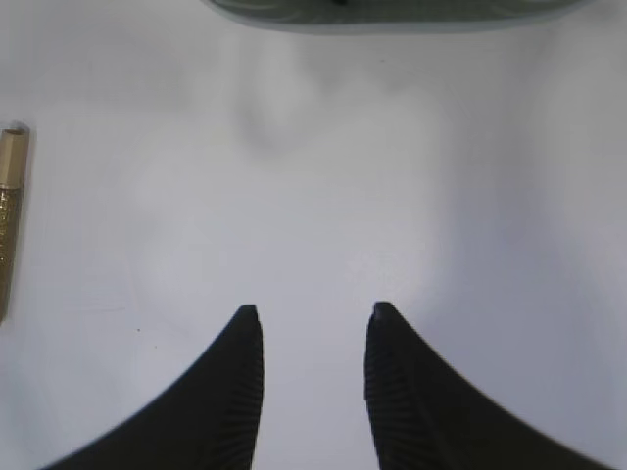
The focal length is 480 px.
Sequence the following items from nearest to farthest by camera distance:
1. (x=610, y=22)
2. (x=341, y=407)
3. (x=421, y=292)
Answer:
(x=610, y=22) → (x=421, y=292) → (x=341, y=407)

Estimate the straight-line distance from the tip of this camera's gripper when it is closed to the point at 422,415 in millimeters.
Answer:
52

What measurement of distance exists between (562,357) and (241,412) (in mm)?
230

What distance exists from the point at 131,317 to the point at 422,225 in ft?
0.610

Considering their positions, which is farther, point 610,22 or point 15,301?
point 15,301

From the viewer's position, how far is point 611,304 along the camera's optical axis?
0.824ft

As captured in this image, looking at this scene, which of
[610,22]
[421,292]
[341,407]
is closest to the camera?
[610,22]

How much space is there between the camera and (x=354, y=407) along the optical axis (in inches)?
11.46

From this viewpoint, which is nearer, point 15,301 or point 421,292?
point 421,292

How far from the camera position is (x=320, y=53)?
243 mm

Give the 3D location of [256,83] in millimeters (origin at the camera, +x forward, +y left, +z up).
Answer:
(252, 31, 70)

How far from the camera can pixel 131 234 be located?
0.938ft

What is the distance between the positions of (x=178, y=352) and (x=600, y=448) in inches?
9.91

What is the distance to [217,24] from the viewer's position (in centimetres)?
24.8

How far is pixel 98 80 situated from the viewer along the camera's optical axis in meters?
0.266

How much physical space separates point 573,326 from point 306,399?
157 mm

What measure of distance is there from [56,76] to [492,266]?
260 mm

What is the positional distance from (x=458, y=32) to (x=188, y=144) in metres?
0.151

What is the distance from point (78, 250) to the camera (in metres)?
0.294

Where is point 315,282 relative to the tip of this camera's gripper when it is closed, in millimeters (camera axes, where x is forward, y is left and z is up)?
(153, -1, -12)

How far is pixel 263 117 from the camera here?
0.256 metres

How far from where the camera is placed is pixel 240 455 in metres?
0.090

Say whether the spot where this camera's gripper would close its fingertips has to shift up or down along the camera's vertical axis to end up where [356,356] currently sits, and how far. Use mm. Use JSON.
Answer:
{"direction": "down", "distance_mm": 57}

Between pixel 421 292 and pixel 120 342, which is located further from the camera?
pixel 120 342

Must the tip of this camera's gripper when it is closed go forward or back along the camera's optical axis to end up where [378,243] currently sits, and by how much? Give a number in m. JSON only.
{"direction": "forward", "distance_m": 0.142}

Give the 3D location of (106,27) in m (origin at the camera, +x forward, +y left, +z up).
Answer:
(0.258, 0.111, 0.101)

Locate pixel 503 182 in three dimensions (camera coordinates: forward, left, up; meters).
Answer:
(0.245, -0.095, 0.017)
